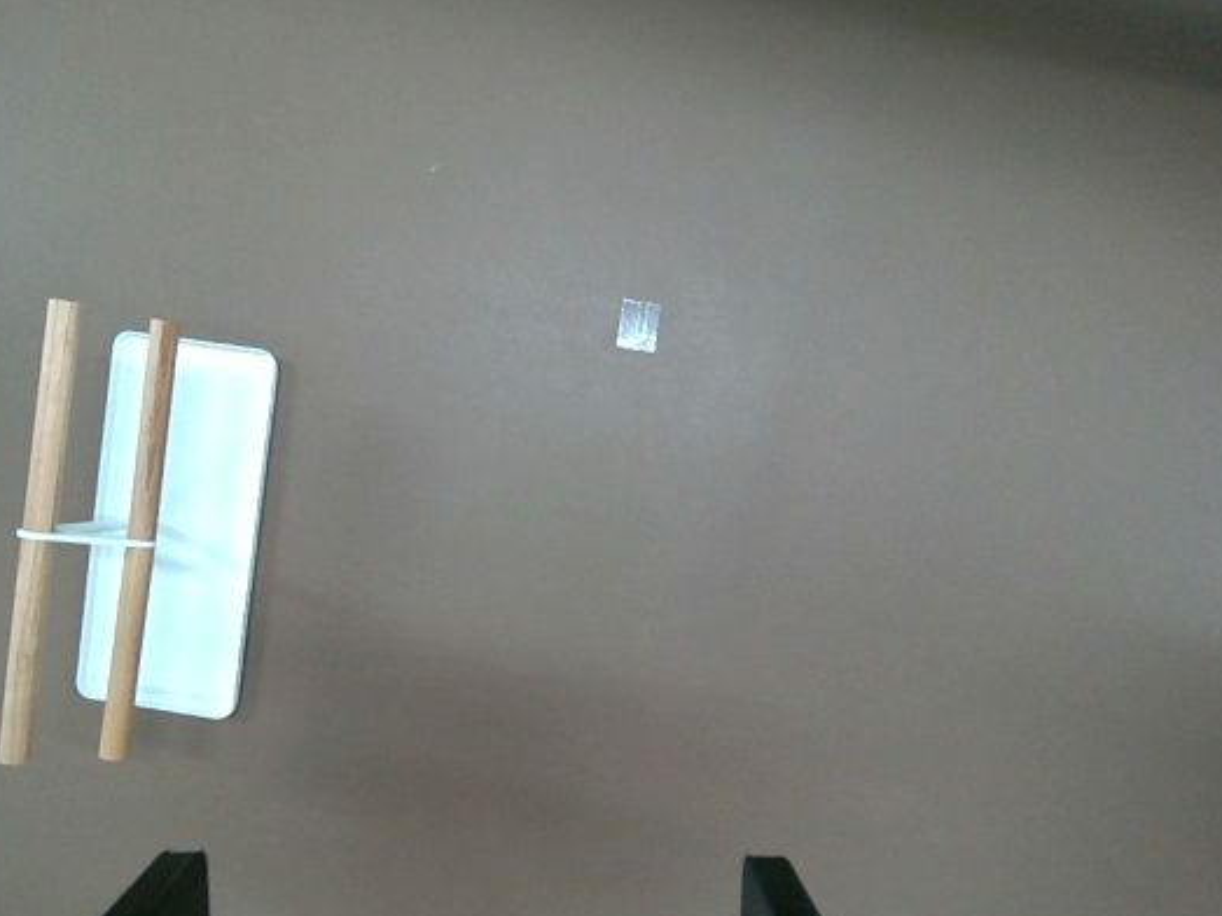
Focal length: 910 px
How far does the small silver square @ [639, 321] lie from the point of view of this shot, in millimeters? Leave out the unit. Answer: 560
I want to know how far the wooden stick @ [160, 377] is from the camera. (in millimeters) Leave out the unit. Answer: 474
